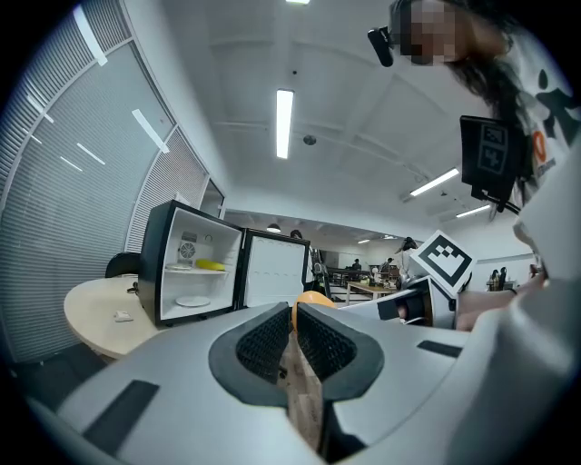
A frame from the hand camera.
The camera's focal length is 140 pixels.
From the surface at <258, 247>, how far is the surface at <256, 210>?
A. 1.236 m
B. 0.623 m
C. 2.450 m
C
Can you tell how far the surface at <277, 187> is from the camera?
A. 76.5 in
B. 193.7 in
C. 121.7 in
C
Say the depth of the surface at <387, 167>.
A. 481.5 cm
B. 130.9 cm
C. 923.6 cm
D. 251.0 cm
D
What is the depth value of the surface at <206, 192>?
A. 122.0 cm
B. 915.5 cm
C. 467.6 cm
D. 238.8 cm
D
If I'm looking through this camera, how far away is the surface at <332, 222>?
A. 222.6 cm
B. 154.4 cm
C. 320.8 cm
C
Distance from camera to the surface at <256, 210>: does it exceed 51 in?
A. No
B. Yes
B
